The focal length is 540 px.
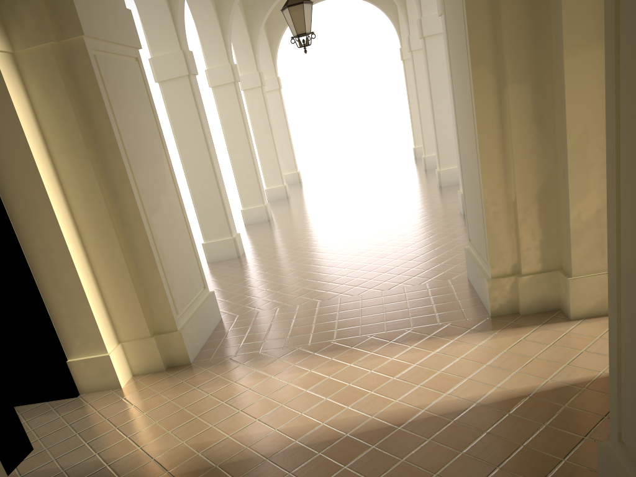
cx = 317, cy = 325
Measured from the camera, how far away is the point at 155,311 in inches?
250

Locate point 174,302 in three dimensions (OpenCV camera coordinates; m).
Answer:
(-1.70, -0.27, 6.44)

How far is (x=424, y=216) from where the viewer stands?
448 inches

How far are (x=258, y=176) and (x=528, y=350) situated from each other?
36.1ft

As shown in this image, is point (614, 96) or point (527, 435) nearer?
point (614, 96)

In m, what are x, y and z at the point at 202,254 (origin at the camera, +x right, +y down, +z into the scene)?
(-2.63, -1.61, 12.43)

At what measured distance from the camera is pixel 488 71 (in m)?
5.11

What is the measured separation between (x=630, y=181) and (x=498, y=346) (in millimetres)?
3187

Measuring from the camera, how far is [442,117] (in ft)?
44.7

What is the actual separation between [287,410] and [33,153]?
3.56 m

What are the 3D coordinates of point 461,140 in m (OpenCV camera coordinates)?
(1.67, -2.15, 6.33)

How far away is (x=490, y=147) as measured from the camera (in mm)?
5366

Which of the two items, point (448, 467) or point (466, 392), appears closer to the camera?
point (448, 467)

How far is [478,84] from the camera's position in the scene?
5.16 m

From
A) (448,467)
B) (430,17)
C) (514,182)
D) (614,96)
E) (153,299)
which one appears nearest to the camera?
(614,96)

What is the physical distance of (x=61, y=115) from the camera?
18.0ft

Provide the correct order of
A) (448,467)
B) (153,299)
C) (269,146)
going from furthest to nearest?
1. (269,146)
2. (153,299)
3. (448,467)

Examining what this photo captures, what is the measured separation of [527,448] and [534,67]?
3.47 m

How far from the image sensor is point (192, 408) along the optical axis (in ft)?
17.7

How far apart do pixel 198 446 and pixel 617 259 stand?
3544mm

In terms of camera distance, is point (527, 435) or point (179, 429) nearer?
point (527, 435)

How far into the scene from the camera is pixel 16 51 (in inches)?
208

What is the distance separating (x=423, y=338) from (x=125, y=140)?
151 inches
